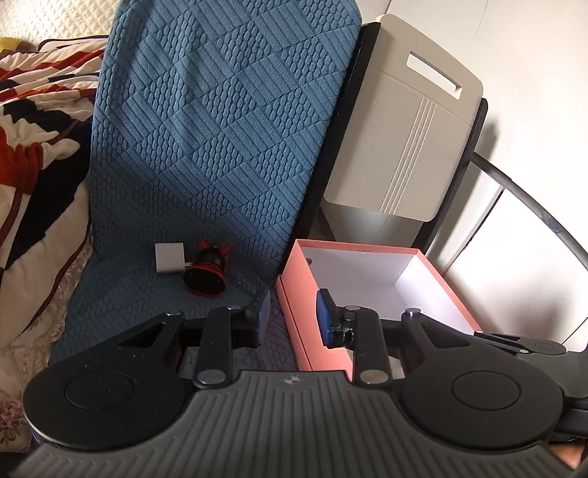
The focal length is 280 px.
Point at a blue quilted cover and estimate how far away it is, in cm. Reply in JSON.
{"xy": [220, 147], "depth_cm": 37.9}
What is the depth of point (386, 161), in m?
0.453
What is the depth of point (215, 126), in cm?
36.2
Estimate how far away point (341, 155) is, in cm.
42.3
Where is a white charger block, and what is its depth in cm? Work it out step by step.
Pixel: (169, 258)
Opposite edges: (171, 242), (173, 273)
Span in pixels = √((173 - 171)² + (273 - 242)²) = 31 px
Real span ≈ 5.2 cm
Distance = focal length · real span / span in pixels = 280 · 5.2 / 31 = 47.0 cm
